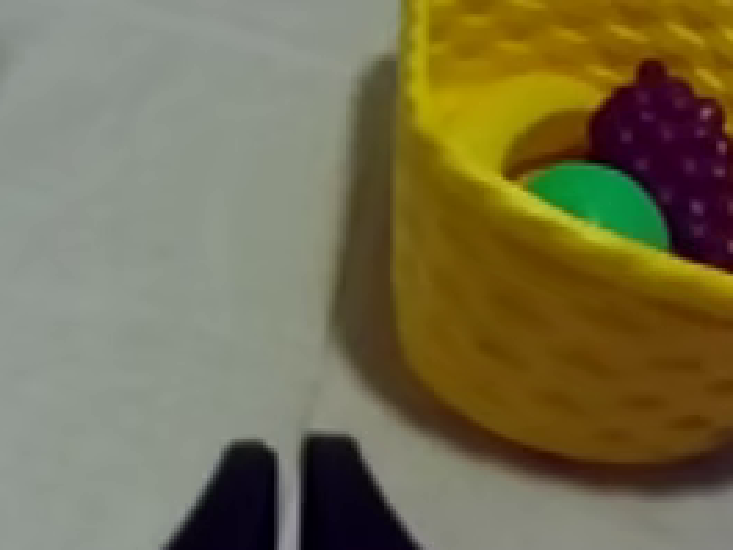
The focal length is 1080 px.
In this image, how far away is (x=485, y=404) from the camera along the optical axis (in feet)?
1.068

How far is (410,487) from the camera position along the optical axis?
12.60 inches

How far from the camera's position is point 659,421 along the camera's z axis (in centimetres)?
31.5

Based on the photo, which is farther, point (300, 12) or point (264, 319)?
point (300, 12)

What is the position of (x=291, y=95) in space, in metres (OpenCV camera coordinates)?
(-0.030, -0.074, 0.436)

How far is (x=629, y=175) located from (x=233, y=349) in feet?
0.514

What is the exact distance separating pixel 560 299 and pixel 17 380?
16.1 centimetres

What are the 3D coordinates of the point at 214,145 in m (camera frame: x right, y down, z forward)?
(-0.058, -0.049, 0.404)

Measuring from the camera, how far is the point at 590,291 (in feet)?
0.915

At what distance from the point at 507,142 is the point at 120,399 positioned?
184 mm

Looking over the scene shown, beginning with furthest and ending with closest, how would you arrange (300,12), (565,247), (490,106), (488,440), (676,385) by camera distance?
1. (300,12)
2. (490,106)
3. (488,440)
4. (676,385)
5. (565,247)

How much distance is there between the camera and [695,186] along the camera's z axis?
375 millimetres

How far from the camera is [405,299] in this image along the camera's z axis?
332mm

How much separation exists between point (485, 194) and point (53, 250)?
0.154 meters

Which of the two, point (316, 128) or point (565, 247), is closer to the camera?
point (565, 247)

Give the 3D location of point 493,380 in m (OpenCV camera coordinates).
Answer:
(0.038, 0.031, 0.317)

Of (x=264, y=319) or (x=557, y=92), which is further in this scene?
(x=557, y=92)

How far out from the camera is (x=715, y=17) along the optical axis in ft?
1.392

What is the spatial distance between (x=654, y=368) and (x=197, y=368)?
5.45 inches

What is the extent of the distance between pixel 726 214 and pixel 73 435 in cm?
23.7

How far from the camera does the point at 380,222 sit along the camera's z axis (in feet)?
1.301

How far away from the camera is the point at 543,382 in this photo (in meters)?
0.309

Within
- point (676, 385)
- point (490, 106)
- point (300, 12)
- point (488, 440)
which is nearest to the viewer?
point (676, 385)
